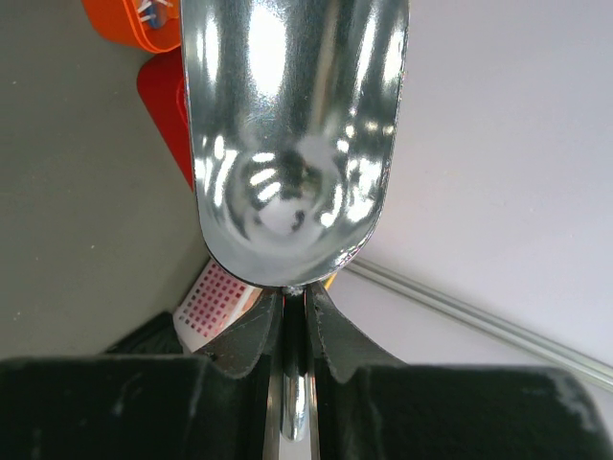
From this vantage point, how far off is the spot at column 269, row 228? approx. 4.6 in
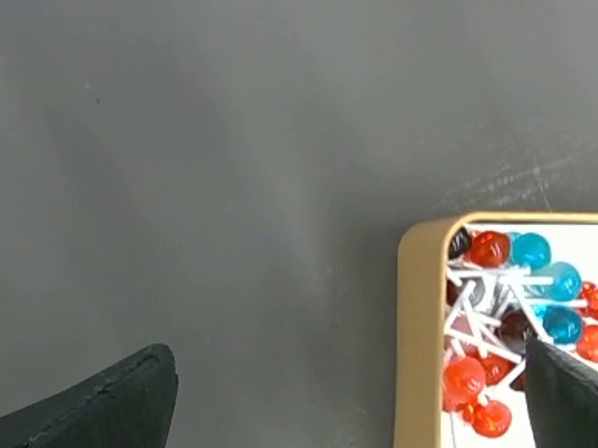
From this vantage point, how far off is the spot at column 307, row 405? approx. 8.2 in
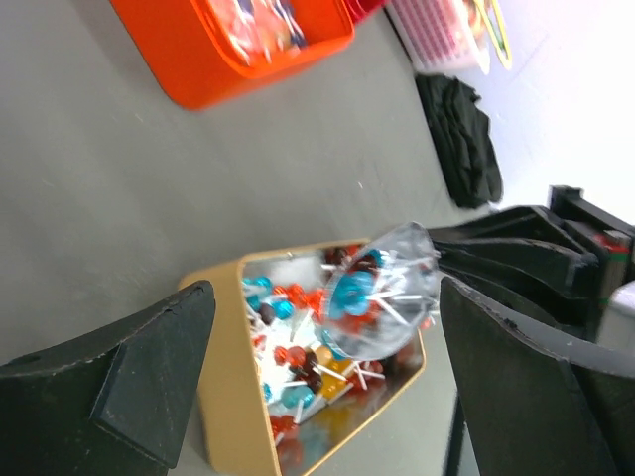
From this vantage point, how far off is the spot at column 515, row 378? approx. 3.5 in
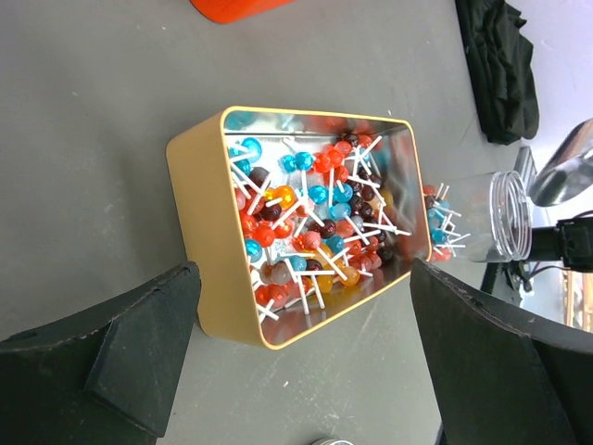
From this vantage point, how far off is the spot at column 576, row 18? approx. 26.5 in
